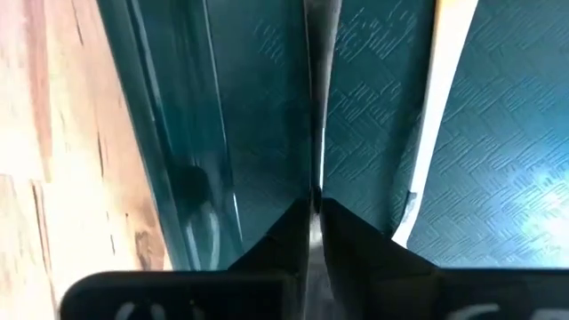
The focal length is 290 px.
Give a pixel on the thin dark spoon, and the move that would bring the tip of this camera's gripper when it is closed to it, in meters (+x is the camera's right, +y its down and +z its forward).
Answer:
[318,108], offset (-0.001, -0.036, -0.011)

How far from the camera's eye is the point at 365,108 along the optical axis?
0.323 feet

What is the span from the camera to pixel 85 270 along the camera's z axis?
12.8 cm

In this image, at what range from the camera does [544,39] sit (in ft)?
0.29

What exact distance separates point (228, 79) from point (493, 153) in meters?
0.10

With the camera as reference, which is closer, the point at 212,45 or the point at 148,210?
the point at 212,45

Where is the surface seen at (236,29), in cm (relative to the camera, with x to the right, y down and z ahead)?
(-1.7, -4.0, 8.8)

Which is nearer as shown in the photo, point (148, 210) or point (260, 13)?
point (260, 13)

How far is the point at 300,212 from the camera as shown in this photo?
0.09 m

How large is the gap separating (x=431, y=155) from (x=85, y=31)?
12.2 centimetres

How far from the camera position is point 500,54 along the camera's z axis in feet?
0.30

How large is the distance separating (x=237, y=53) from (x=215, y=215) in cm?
5.8

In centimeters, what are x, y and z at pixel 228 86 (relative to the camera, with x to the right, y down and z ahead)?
(-2.0, -2.4, 9.5)

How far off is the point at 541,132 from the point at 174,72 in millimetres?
125

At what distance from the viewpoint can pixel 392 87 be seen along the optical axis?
0.10 metres

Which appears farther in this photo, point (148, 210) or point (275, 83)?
point (148, 210)

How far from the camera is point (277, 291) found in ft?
0.11

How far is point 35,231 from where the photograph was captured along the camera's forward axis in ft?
0.39
